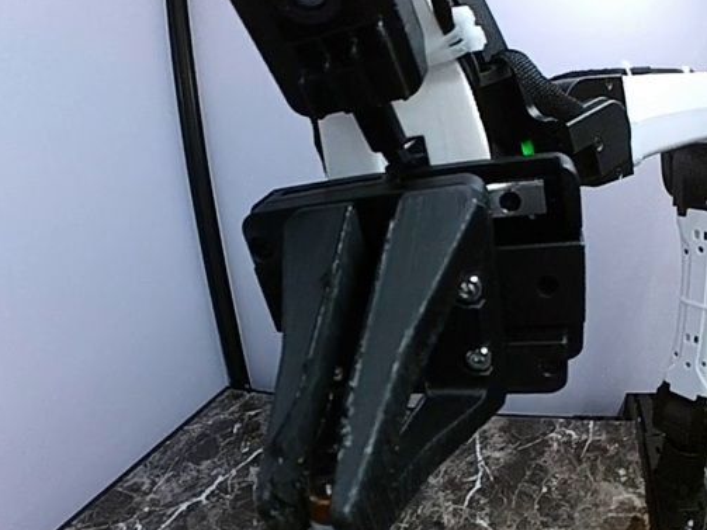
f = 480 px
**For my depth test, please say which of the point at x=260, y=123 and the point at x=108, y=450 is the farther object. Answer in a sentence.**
Depth comparison of the point at x=260, y=123 and the point at x=108, y=450: the farther is the point at x=260, y=123.

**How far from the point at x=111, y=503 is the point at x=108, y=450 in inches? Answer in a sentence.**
The distance from the point at x=108, y=450 to the point at x=111, y=503 is 3.9 inches.

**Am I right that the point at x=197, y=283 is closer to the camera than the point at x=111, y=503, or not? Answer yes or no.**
no

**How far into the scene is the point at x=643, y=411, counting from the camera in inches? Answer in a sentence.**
The point at x=643, y=411 lies at roughly 24.5 inches from the camera.

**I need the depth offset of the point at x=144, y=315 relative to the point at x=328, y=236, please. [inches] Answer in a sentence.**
The range offset of the point at x=144, y=315 beyond the point at x=328, y=236 is 24.3 inches.

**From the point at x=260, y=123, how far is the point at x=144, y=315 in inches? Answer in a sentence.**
The segment joining the point at x=260, y=123 and the point at x=144, y=315 has a length of 15.0 inches.

